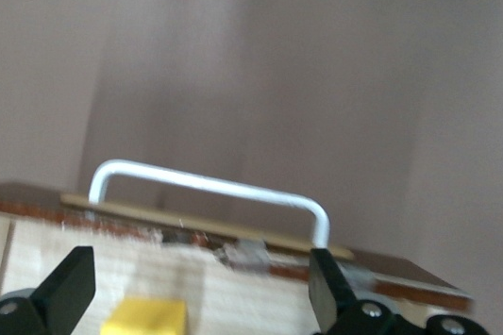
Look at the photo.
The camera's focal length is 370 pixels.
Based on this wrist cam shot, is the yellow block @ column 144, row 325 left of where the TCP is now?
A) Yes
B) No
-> A
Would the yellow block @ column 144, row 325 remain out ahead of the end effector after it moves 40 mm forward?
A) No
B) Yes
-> B
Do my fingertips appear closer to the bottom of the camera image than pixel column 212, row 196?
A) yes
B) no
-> A
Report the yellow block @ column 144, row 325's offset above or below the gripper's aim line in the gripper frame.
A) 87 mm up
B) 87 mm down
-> B
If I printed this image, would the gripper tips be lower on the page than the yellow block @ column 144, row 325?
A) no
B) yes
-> A
